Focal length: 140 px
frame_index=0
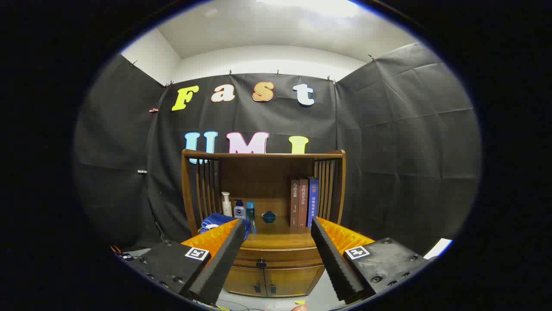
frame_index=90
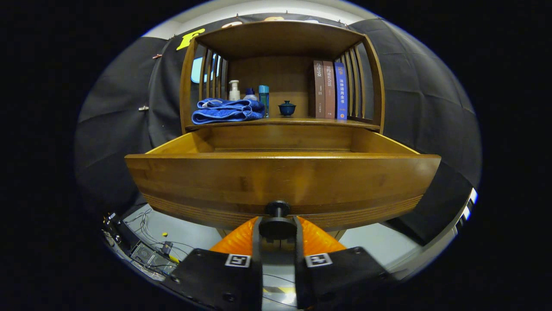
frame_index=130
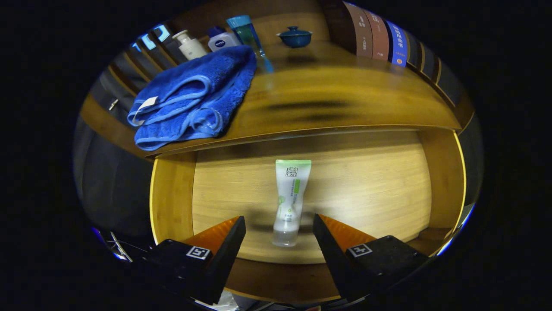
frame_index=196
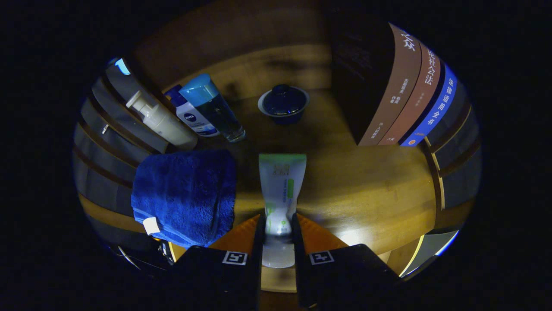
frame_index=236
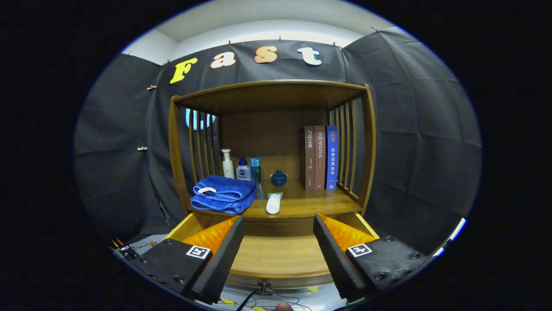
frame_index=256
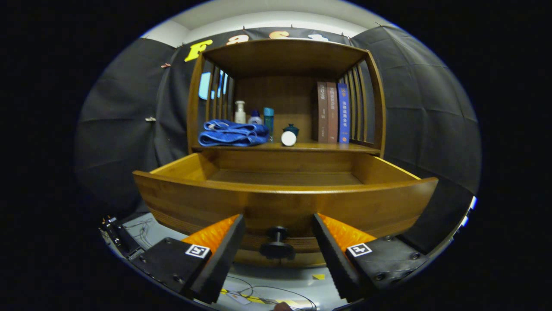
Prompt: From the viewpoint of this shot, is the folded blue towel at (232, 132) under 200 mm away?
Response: no

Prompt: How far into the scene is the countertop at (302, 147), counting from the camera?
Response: 349 mm

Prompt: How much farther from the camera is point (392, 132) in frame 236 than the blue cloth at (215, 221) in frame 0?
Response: 176 mm

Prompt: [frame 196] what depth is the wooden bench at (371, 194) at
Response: 154 mm

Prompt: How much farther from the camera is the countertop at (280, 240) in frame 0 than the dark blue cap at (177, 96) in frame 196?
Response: 349 mm

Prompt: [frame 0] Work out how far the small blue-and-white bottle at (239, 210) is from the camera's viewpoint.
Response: 648 mm

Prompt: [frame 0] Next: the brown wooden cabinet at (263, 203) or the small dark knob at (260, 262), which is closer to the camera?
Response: the small dark knob

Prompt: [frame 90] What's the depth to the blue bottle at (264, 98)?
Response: 482 mm

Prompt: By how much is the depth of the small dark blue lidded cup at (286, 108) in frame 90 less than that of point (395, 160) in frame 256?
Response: 181 mm

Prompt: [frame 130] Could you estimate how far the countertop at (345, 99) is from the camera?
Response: 122 mm

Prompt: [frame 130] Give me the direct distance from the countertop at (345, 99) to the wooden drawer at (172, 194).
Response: 305 mm

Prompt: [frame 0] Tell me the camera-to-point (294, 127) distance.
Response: 1164 mm

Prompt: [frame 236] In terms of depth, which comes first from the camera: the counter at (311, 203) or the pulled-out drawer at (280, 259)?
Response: the pulled-out drawer

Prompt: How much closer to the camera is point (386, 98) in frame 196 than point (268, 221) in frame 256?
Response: 55 mm

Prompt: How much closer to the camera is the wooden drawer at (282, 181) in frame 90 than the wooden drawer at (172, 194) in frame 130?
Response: 53 mm

